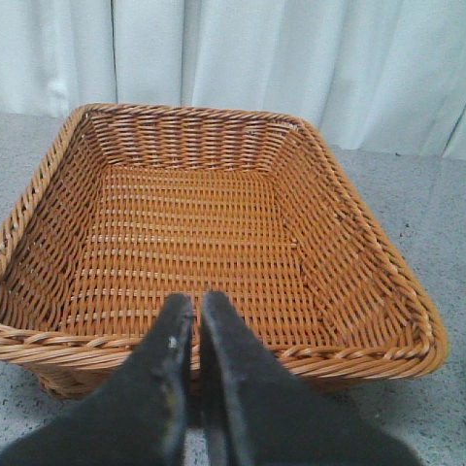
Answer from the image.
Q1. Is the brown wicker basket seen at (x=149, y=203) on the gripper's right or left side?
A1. left

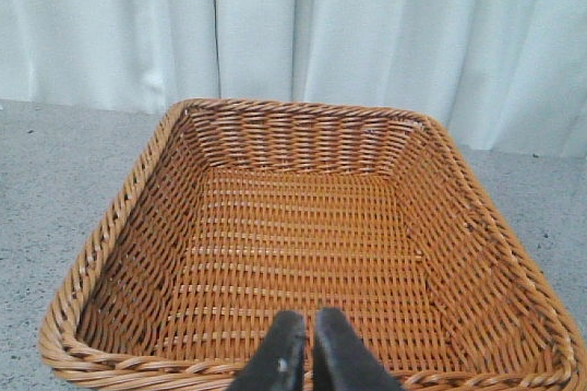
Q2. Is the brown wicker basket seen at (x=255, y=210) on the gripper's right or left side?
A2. left

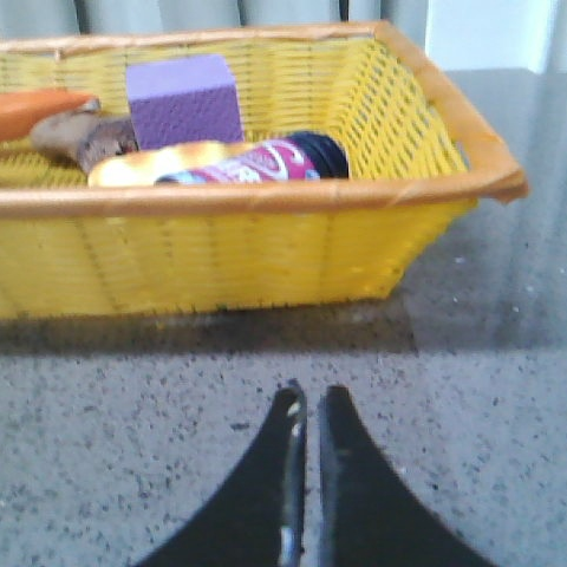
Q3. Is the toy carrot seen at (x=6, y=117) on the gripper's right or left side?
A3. left

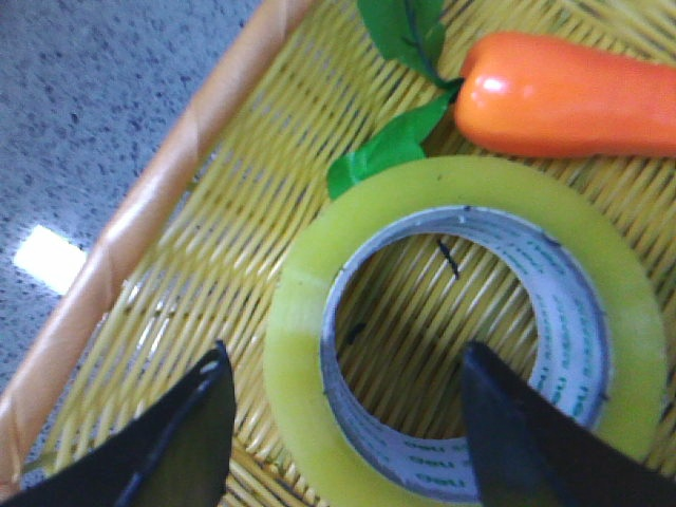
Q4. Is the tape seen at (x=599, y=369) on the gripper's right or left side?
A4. right

